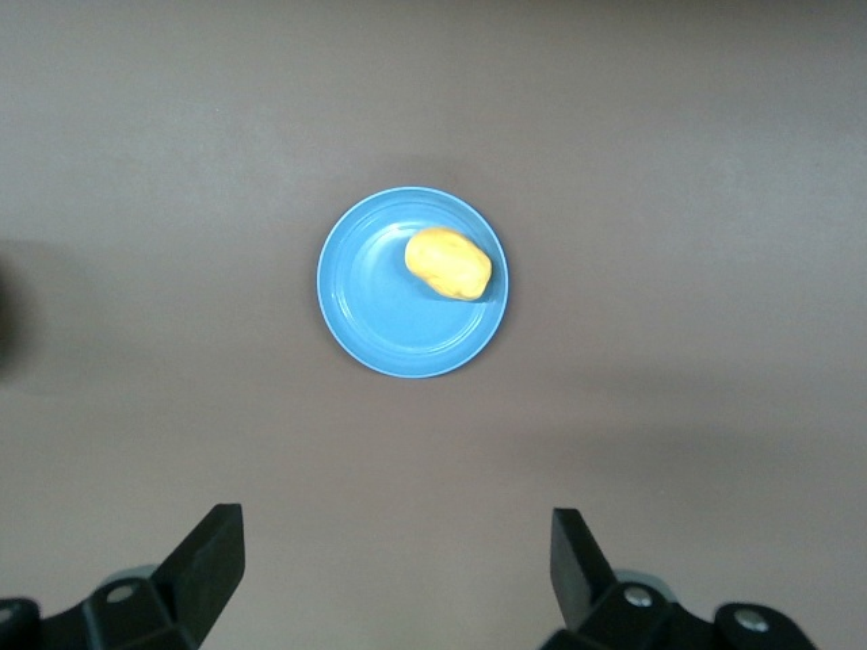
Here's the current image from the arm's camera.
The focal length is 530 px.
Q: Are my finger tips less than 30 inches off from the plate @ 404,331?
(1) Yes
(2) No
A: 1
